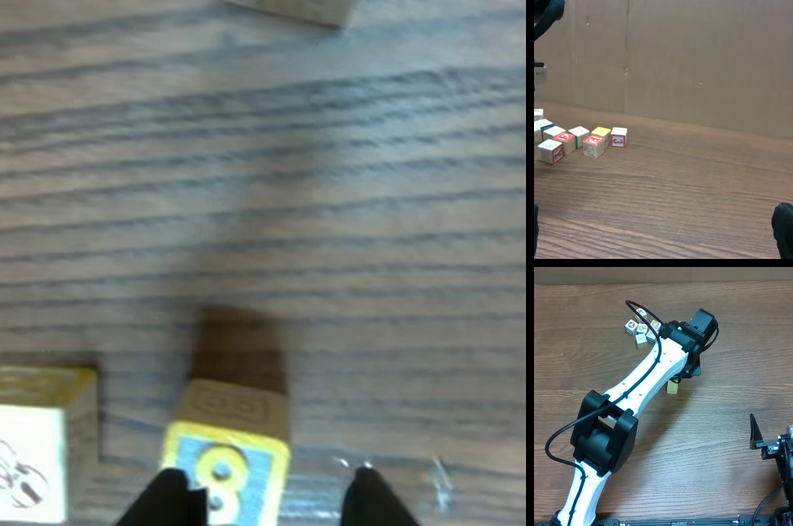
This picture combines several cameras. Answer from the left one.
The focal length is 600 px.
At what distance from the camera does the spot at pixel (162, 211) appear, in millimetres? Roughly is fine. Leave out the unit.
161

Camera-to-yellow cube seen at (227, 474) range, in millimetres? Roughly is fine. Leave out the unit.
139

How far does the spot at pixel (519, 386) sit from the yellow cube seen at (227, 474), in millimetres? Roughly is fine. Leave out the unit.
84

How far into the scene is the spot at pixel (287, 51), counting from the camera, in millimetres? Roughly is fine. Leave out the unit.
154

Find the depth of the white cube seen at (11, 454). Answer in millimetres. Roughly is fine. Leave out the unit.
140

